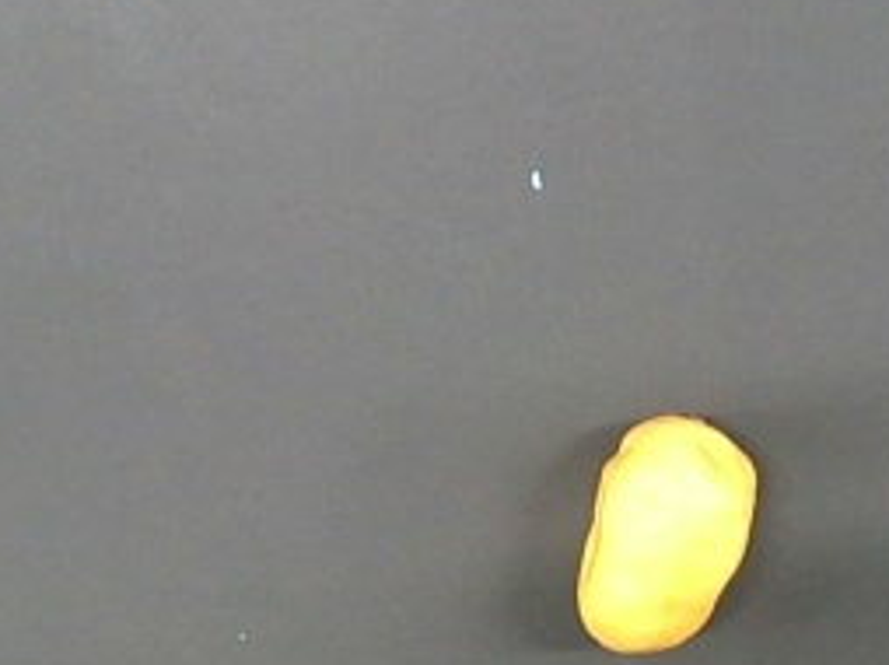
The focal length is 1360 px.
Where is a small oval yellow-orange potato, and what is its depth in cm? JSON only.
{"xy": [673, 516], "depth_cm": 49.4}
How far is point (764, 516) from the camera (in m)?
0.549
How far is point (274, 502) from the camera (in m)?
0.547
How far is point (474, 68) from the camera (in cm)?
51.7
